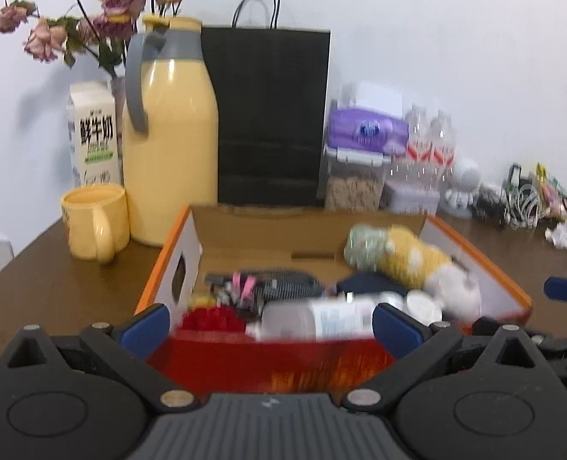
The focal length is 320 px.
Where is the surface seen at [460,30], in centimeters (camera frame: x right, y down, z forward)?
(41.0, -45.3, 53.9)

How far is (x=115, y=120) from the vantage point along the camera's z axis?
445 mm

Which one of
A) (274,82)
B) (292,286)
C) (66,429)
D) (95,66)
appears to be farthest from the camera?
(95,66)

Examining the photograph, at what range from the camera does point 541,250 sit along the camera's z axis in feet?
1.660

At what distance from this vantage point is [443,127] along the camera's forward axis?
23.77 inches

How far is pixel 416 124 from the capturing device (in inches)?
23.98

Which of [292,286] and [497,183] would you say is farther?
[497,183]

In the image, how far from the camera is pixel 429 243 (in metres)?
0.403

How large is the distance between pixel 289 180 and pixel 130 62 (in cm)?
32.7

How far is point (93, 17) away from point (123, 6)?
131 millimetres

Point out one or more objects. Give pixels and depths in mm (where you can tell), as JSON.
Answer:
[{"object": "mug", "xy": [94, 219], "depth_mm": 326}, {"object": "braided cable coil", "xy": [274, 283]}]

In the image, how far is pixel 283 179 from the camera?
0.542 metres

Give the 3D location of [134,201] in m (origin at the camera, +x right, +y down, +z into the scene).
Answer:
(-0.200, -0.038, 0.396)

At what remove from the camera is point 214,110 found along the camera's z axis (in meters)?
0.405

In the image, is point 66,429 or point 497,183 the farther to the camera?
point 497,183

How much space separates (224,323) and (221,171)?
35.7 cm

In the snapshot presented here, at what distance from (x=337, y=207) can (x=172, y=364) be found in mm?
424

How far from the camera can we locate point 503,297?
0.256 metres
